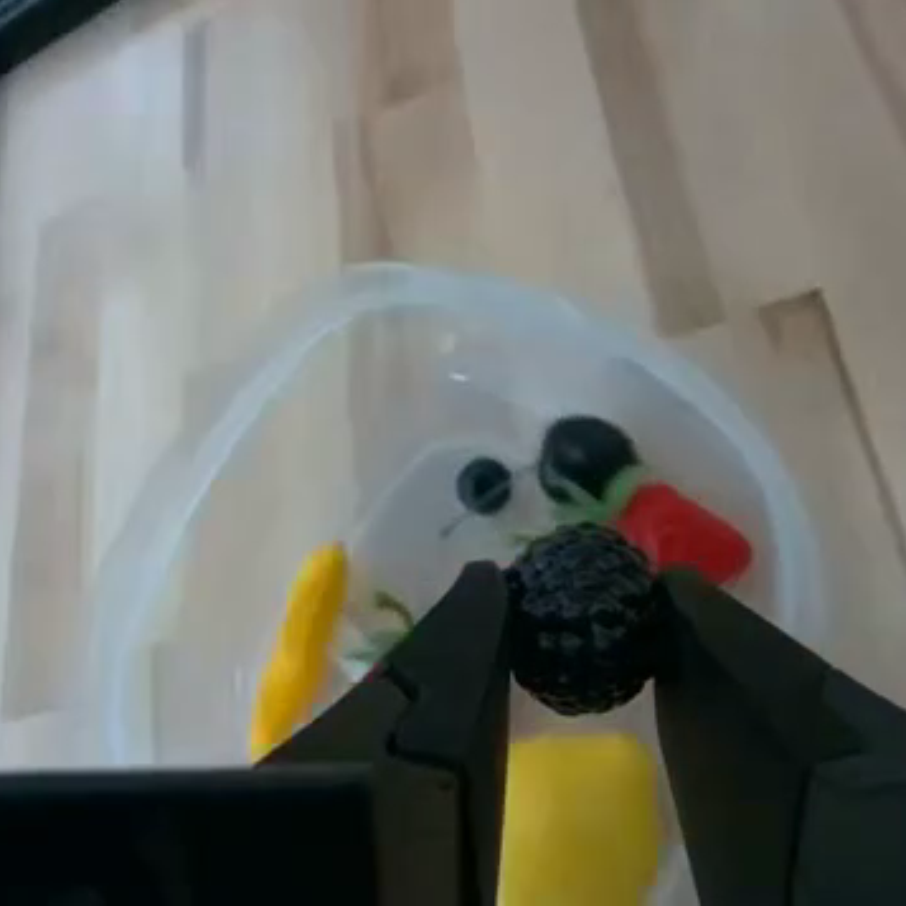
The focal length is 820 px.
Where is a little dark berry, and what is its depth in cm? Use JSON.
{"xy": [587, 615], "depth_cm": 9.6}
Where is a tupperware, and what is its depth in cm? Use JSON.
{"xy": [204, 511], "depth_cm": 28.1}
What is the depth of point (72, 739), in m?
0.28
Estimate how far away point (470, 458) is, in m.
0.24
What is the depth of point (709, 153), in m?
0.24
